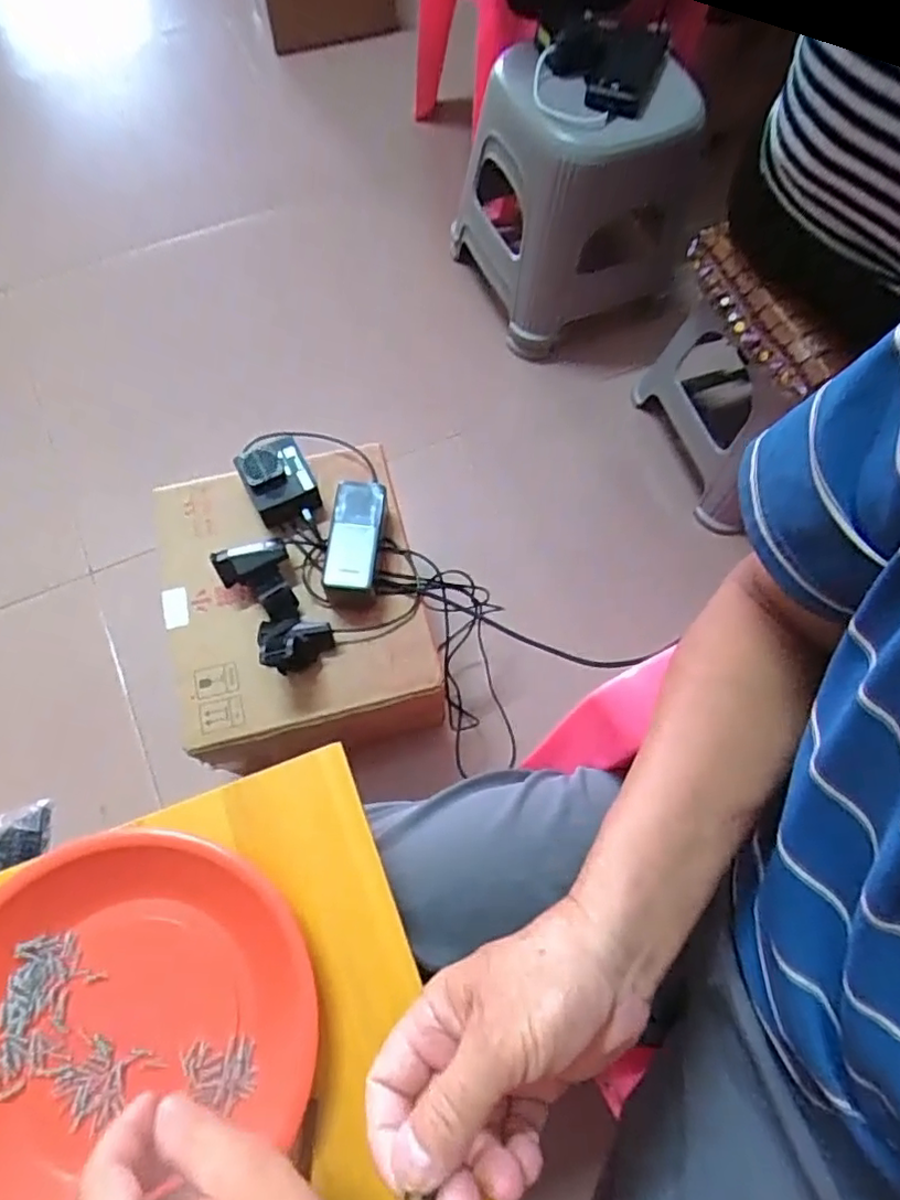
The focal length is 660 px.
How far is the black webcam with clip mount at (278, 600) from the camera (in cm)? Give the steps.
Edge pixels: (246, 545), (308, 669)
Physical size ≈ 14.6 cm
Size in the image = √((308 - 246)² + (669 - 545)²) = 139 px
Depth = focal length · physical size / size in the image = 660 · 14.6 / 139 = 69.3 cm
